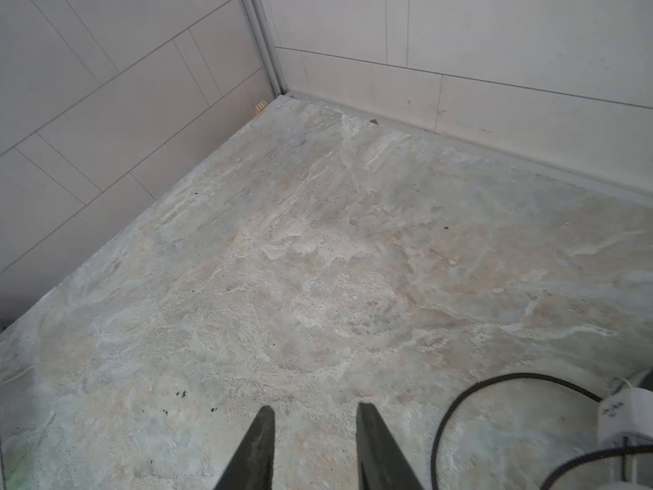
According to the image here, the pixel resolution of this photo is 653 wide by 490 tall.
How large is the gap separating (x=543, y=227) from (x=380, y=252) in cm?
18.7

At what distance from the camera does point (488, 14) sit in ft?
1.146

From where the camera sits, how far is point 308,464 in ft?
0.822

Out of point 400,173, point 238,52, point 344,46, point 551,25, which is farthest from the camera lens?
point 238,52

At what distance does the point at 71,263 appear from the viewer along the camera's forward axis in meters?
0.528

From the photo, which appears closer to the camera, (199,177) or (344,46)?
(344,46)

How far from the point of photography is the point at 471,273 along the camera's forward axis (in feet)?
1.055

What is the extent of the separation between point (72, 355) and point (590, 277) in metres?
0.663

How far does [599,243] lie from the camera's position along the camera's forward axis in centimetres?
31.1

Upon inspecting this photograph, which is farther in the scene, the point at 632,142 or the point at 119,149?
the point at 119,149

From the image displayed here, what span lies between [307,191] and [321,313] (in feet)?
0.668

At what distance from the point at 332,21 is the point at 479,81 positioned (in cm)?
26.5

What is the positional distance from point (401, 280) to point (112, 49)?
1.902 feet

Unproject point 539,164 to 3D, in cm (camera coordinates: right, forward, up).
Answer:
(28.6, 39.1, 10.0)

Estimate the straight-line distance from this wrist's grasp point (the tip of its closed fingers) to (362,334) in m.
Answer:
0.226

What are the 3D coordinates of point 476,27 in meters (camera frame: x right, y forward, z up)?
(0.184, 0.365, 0.248)

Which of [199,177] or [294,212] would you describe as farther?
[199,177]

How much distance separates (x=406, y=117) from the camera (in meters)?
0.515

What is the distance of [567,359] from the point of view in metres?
0.257

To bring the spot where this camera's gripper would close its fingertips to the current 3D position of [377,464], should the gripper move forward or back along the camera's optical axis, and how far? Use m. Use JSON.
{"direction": "back", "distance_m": 0.027}

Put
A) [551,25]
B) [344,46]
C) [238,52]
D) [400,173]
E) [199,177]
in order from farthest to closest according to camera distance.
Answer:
[238,52] > [199,177] > [344,46] > [400,173] > [551,25]

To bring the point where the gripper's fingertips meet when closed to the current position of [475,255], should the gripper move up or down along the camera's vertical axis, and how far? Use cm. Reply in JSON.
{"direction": "up", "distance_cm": 4.3}

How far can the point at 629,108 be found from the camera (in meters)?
0.318

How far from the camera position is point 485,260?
12.85 inches

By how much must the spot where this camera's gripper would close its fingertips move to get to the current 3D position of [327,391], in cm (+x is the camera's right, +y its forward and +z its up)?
(0.6, 19.2, -8.9)

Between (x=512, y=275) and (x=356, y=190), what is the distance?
22.9cm

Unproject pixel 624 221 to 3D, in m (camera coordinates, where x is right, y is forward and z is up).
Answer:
(0.327, 0.319, 0.024)
